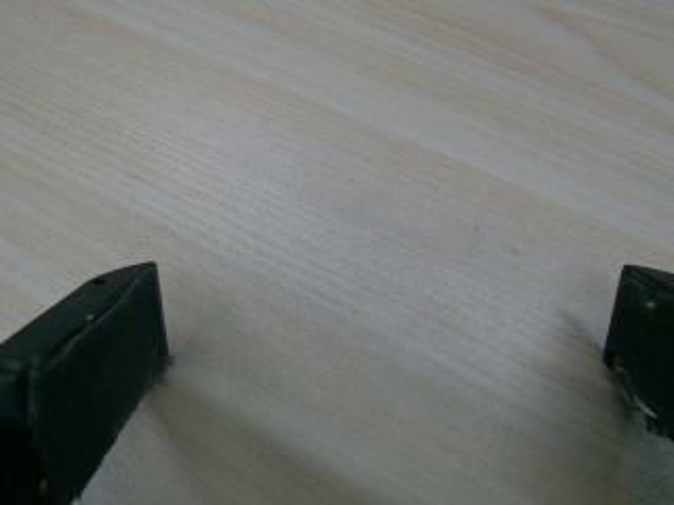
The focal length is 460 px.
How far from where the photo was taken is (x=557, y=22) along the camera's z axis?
14.4cm

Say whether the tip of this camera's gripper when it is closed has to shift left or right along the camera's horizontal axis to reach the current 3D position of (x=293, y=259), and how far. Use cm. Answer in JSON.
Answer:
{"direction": "left", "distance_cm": 2.1}

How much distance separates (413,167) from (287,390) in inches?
2.53

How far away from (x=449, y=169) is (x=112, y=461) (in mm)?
101

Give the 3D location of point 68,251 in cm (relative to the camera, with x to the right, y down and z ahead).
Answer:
(-6.4, 0.0, 11.0)

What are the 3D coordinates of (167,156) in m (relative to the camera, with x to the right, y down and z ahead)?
(-0.045, -0.025, 0.122)

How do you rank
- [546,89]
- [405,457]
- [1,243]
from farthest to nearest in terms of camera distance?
[546,89] → [1,243] → [405,457]

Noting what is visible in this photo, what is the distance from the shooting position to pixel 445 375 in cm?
9.6

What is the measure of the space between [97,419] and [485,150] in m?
0.11

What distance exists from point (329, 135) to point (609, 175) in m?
0.07

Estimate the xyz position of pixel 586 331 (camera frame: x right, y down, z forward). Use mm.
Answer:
(55, 17, 100)

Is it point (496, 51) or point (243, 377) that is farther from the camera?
point (496, 51)

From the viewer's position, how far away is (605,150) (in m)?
0.12

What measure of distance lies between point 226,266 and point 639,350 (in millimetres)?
85

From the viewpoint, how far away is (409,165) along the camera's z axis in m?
0.12

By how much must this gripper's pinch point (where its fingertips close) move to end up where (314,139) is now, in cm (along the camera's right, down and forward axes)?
(-1.7, -3.7, 1.2)

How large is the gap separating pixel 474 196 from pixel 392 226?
0.02 metres

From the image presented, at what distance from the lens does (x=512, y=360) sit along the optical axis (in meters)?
0.10

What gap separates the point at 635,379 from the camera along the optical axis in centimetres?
8.1

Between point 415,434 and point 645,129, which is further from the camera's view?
point 645,129

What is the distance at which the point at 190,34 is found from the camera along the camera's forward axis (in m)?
0.14

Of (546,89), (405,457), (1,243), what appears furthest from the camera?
(546,89)

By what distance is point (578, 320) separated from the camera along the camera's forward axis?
101mm

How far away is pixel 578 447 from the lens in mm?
90

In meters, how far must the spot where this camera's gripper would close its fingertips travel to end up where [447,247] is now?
0.02

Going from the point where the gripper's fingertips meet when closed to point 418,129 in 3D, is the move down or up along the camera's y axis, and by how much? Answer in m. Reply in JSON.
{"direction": "up", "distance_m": 0.040}

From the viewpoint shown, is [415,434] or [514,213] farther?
[514,213]
